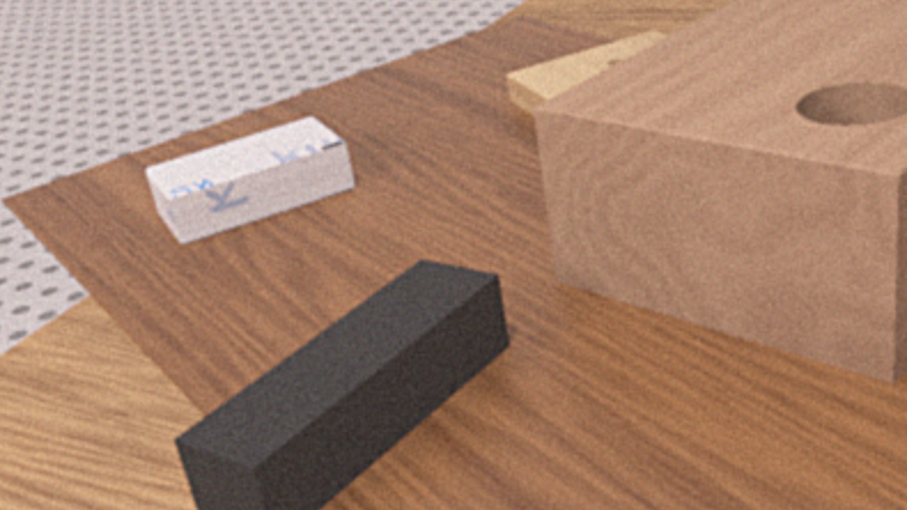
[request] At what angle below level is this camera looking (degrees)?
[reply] approximately 26°
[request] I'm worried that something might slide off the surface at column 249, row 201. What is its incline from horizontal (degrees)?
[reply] approximately 90°
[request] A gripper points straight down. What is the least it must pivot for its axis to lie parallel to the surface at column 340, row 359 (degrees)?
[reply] approximately 90°
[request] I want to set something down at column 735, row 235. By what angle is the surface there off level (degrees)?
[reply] approximately 90°
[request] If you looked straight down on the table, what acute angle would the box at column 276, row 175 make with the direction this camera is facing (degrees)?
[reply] approximately 69°
